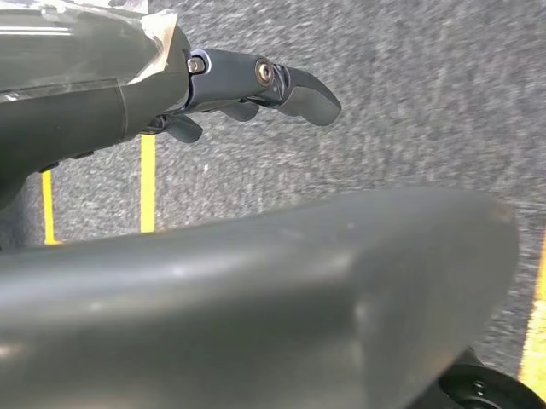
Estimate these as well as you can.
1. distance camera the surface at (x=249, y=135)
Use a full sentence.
In this image, the depth of the surface at (x=249, y=135) is roughly 306 millimetres.
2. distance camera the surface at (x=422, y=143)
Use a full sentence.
In this image, the depth of the surface at (x=422, y=143) is roughly 250 millimetres.
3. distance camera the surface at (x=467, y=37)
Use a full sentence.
In this image, the depth of the surface at (x=467, y=37) is roughly 234 millimetres.
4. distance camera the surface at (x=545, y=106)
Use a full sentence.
In this image, the depth of the surface at (x=545, y=106) is roughly 221 millimetres.
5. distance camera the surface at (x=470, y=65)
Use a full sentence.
In this image, the depth of the surface at (x=470, y=65) is roughly 235 millimetres.
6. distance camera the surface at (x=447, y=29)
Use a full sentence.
In this image, the depth of the surface at (x=447, y=29) is roughly 238 millimetres.
